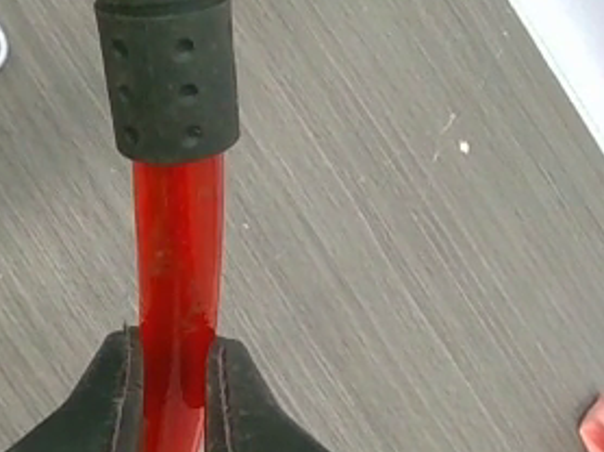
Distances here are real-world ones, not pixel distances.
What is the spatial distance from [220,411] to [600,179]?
1.719ft

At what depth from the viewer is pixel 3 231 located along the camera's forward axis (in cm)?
36.6

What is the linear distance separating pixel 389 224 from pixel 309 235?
54 millimetres

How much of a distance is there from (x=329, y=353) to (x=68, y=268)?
0.465ft

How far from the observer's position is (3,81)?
0.385 metres

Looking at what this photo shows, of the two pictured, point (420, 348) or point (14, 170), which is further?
point (420, 348)

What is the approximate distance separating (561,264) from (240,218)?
220 millimetres

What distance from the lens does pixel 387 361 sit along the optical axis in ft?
1.500

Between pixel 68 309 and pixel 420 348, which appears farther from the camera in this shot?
pixel 420 348

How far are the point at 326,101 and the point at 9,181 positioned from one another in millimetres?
188

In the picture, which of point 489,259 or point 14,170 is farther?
point 489,259

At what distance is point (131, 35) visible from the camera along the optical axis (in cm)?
10.4

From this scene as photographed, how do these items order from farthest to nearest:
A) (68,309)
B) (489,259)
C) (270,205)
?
1. (489,259)
2. (270,205)
3. (68,309)

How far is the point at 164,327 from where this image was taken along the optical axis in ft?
0.423

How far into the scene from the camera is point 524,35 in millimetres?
585

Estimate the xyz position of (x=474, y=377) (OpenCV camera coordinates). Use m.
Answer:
(0.094, 0.084, 0.485)

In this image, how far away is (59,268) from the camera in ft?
1.233

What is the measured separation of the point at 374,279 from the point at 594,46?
24.6cm

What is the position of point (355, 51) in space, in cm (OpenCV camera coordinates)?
(2.9, -10.1, 50.4)

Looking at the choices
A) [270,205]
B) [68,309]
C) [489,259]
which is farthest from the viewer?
[489,259]

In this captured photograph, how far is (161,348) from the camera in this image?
0.427ft

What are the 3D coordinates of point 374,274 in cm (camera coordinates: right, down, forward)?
(3.8, 2.7, 46.8)

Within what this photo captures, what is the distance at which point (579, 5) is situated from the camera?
1.927ft
